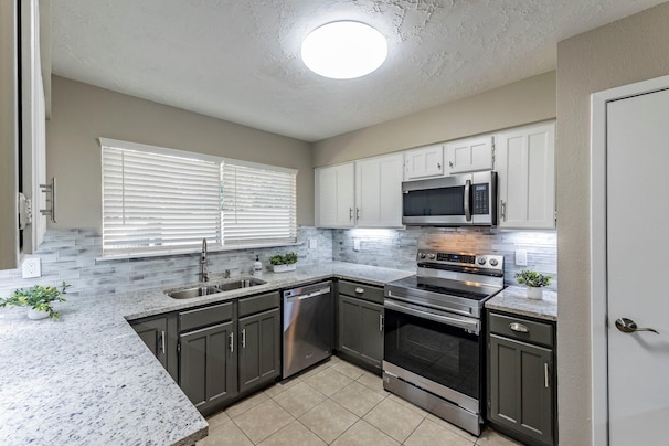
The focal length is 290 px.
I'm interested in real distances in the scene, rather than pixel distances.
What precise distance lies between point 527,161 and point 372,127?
62.1 inches

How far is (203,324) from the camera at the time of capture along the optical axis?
2168 millimetres

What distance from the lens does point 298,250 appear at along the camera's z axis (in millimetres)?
3674

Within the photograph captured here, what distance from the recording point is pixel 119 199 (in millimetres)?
2335

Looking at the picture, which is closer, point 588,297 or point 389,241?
point 588,297

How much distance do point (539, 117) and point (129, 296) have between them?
3.34 meters

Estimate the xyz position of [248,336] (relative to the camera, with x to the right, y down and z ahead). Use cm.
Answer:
(-73, 96, 244)

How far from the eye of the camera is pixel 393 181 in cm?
302

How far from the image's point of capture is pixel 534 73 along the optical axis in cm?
208

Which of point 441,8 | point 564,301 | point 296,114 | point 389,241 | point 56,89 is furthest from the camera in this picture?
point 389,241

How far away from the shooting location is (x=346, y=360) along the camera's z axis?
3091mm

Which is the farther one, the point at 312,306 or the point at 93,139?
the point at 312,306

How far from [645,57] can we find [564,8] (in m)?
0.49

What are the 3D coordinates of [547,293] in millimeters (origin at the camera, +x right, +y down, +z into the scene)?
(1599, 528, 2187)

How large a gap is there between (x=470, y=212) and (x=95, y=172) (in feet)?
9.75

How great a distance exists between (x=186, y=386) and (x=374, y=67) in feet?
8.21

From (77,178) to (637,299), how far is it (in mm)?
3628

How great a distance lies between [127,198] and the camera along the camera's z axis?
2.37m

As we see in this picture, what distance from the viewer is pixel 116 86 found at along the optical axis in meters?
2.20

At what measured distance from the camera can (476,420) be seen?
79.9 inches

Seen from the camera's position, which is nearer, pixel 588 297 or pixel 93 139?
pixel 588 297

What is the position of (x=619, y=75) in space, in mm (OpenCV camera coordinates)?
(1522, -786, 1554)

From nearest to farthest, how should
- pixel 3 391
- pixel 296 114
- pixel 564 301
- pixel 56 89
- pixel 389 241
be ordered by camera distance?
pixel 3 391 → pixel 564 301 → pixel 56 89 → pixel 296 114 → pixel 389 241
